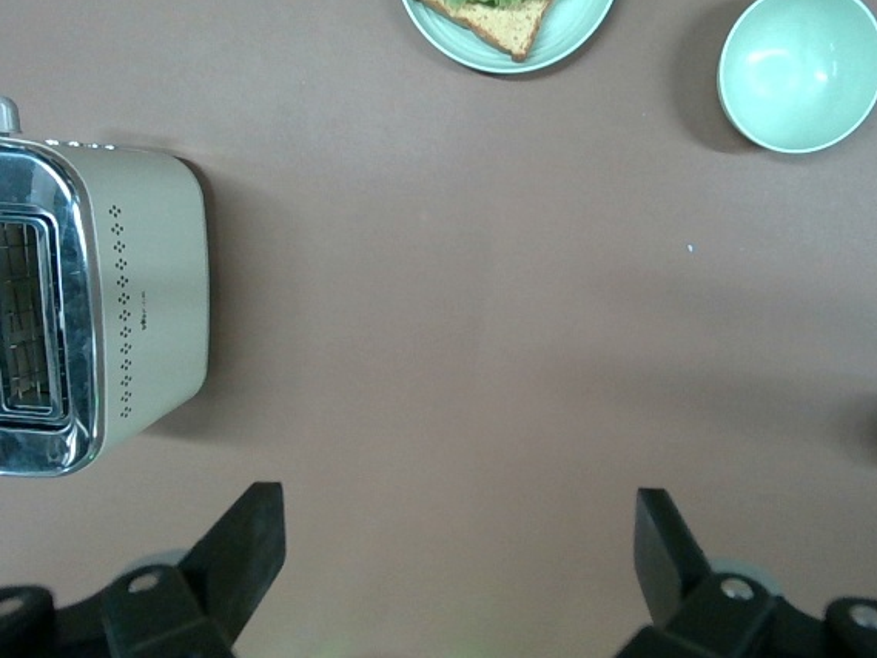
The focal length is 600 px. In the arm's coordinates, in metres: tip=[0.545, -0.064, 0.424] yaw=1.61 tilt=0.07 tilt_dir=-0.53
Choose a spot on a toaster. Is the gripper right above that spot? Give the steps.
Toaster: pixel (104, 258)
Where the gripper would land: (503, 295)
Error right in the image ≈ -0.283 m
Error up in the image ≈ 0.054 m
Image right, in the arm's axes = (cos(yaw), sin(yaw)) = (cos(1.61), sin(1.61)) = (-0.039, 0.999)
Image up, in the arm's axes = (-sin(yaw), cos(yaw)) = (-0.999, -0.039)
Move = error right · image right + error up · image up = -0.283 · (-0.039, 0.999) + 0.054 · (-0.999, -0.039) = (-0.043, -0.285) m
New position = tip + move = (0.545, -0.064) + (-0.043, -0.285) = (0.502, -0.349) m
Length of the move = √((-0.043)² + (-0.285)²) = 0.288 m
Lined up (within 0.02 m)? 0.288 ≥ 0.02, so no
